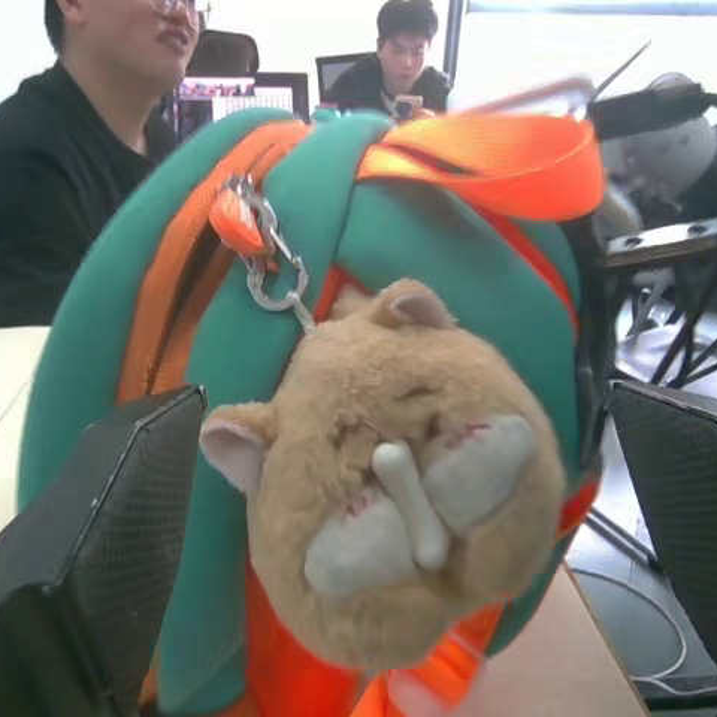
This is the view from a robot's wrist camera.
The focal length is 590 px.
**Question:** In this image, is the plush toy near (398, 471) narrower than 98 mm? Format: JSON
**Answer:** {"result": true}

